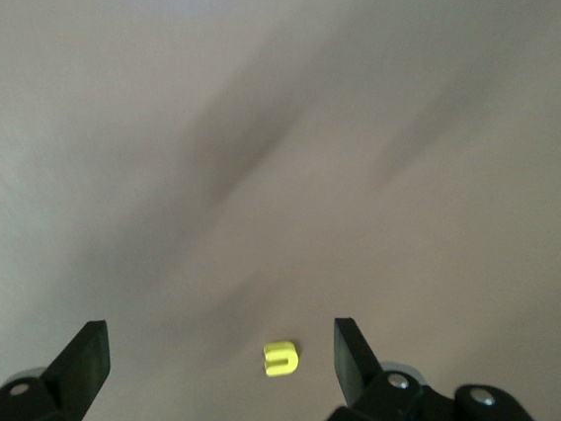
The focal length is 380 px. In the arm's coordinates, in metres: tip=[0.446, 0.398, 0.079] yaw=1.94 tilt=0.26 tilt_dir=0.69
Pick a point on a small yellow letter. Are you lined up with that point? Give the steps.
Small yellow letter: at (280, 354)
Where the gripper would land: (217, 233)
Error right in the image ~ 0.042 m
Error up in the image ~ -0.094 m
Image right, in the arm's axes = (cos(yaw), sin(yaw)) = (cos(1.94), sin(1.94)) = (-0.361, 0.933)
Image up, in the arm's axes = (-sin(yaw), cos(yaw)) = (-0.933, -0.361)
Move = error right * image right + error up * image up = 0.042 * (-0.361, 0.933) + (-0.094) * (-0.933, -0.361) = (0.073, 0.073) m
Goal = tip + move = (0.446, 0.398) + (0.073, 0.073) = (0.519, 0.471) m
Length of the move = sqrt(0.073**2 + 0.073**2) = 0.103 m
Lined up (within 0.02 m)? 0.103 >= 0.02, so no
